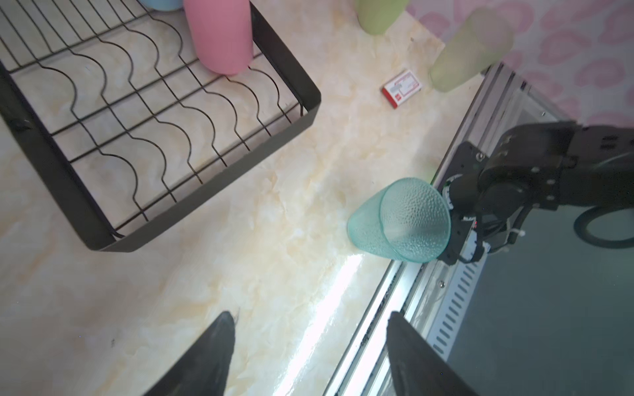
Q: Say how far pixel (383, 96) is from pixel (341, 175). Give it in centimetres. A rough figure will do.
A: ~16 centimetres
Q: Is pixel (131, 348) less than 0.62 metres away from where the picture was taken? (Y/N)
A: Y
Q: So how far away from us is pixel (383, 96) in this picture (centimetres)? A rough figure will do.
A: ~39 centimetres
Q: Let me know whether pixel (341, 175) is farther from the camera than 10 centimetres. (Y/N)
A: Y
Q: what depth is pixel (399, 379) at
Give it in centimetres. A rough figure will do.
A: ~8 centimetres
